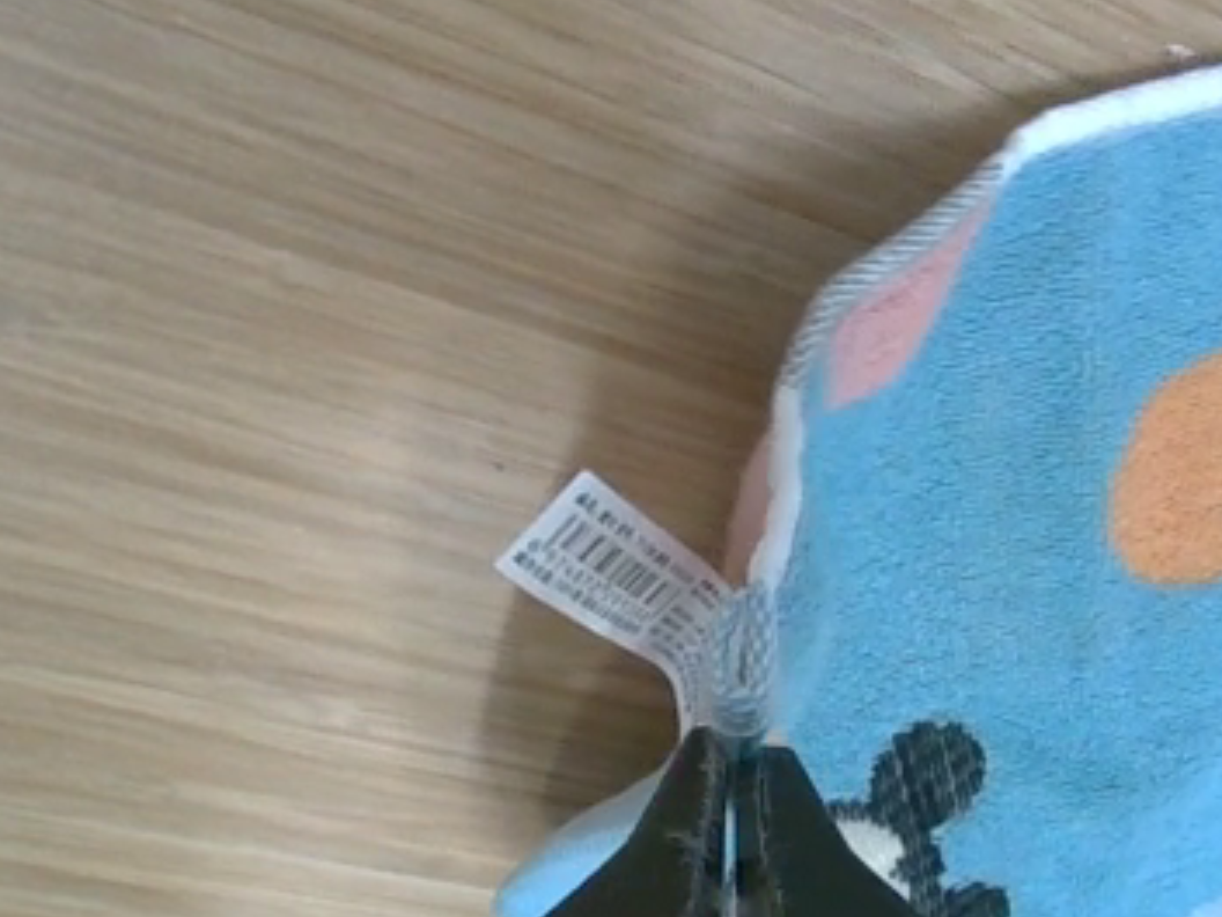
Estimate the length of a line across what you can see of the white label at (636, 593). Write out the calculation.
Physical size ≈ 2.0 cm
Endpoints: (601, 635), (680, 543)
Size in pixels = sqrt((680 - 601)^2 + (635 - 543)^2) = 121 px
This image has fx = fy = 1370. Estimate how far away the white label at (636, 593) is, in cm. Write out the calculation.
Distance from the camera = focal length * physical size / size in pixels = 1370 * 2.0 / 121 = 22.6 cm
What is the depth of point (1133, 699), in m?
0.26
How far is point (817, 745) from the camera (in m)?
0.24
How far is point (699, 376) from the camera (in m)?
0.21
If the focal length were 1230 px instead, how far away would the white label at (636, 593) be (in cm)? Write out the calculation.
Distance from the camera = focal length * physical size / size in pixels = 1230 * 2.0 / 121 = 20.3 cm
